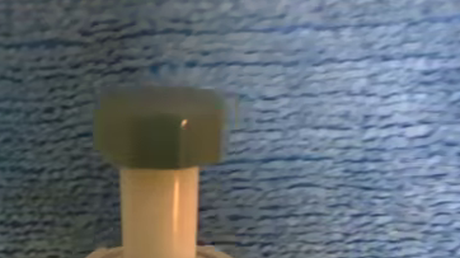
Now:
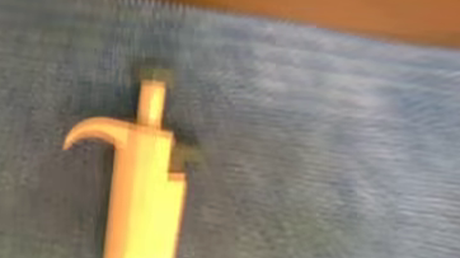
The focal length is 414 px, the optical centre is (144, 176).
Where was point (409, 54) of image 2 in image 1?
out of view
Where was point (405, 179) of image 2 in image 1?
out of view
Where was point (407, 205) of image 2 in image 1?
out of view
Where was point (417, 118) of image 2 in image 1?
out of view
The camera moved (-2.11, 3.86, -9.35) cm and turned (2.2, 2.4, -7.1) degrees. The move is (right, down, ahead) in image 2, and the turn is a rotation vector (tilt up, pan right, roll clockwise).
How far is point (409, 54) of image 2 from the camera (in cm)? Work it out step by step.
In image 1: out of view, so can't triangulate
Estimated depth ≈ 18.3 cm
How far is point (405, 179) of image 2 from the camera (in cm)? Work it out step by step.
In image 1: out of view, so can't triangulate
Estimated depth ≈ 19.7 cm
